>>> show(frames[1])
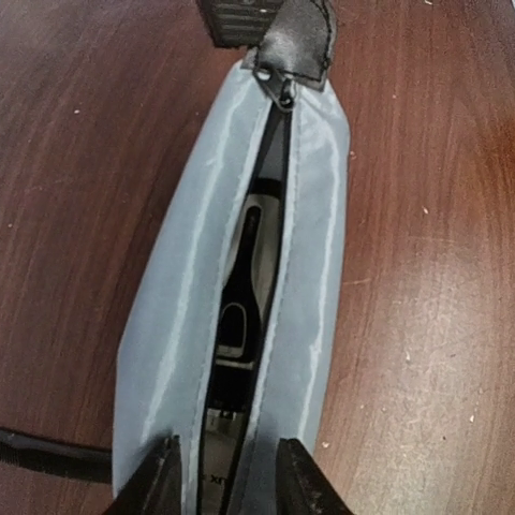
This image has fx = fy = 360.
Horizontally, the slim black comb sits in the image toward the left.
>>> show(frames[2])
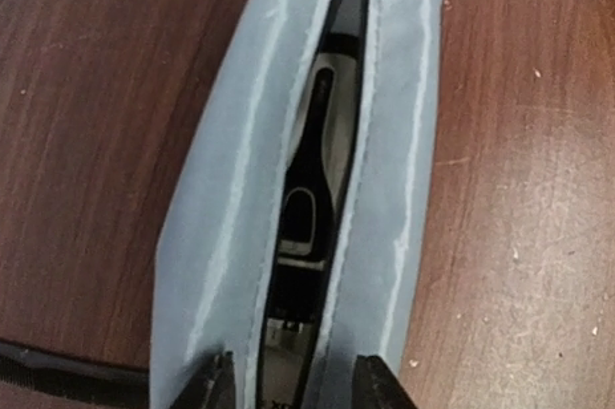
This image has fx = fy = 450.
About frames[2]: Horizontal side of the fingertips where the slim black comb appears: left
